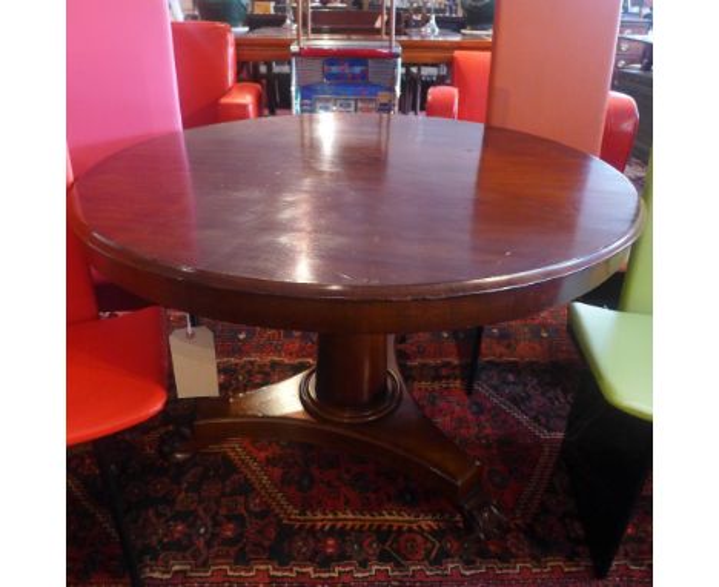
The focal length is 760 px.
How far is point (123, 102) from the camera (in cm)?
187.6
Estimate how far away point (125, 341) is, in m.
1.551
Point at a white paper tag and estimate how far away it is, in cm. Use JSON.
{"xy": [194, 363], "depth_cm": 158.0}
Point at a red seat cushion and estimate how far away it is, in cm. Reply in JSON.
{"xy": [114, 374], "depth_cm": 144.9}
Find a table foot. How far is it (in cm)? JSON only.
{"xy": [351, 418], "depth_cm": 181.1}
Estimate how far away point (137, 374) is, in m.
1.448
